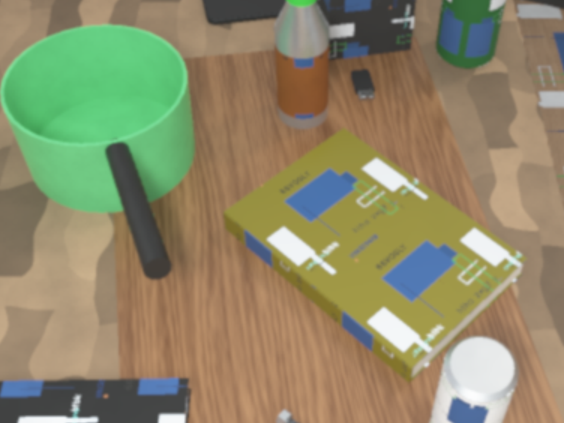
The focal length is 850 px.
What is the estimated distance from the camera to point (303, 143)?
35.86 inches

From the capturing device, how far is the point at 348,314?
740mm

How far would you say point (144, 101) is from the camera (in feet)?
3.121

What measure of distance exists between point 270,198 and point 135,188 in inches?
5.79

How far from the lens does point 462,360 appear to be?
583 mm

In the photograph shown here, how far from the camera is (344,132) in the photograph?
884mm

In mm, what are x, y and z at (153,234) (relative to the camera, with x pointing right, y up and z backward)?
(-99, -18, -684)

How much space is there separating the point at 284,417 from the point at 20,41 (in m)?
0.575

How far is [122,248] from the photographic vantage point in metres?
0.828

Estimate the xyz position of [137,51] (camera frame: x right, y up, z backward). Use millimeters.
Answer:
(-147, 164, -906)

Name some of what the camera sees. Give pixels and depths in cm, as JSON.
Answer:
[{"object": "plug", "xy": [363, 84], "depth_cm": 95.7}, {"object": "book", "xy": [375, 251], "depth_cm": 78.4}, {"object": "pot", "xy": [99, 107], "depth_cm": 94.7}]

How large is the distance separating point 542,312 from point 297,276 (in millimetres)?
228

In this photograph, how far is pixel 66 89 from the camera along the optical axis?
3.046 feet

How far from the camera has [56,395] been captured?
709mm
